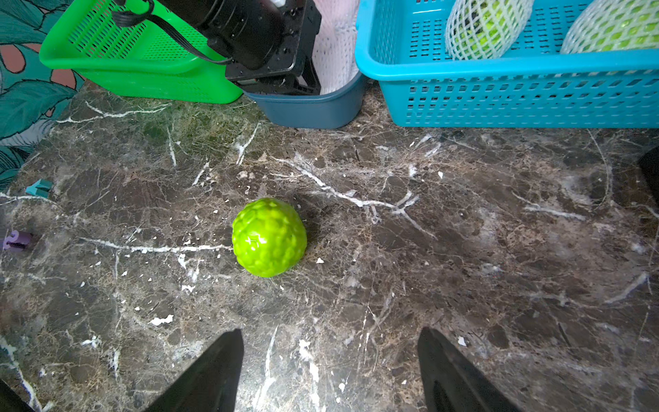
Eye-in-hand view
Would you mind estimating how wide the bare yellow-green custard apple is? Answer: ~3 in
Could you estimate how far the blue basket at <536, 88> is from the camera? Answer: ~8 in
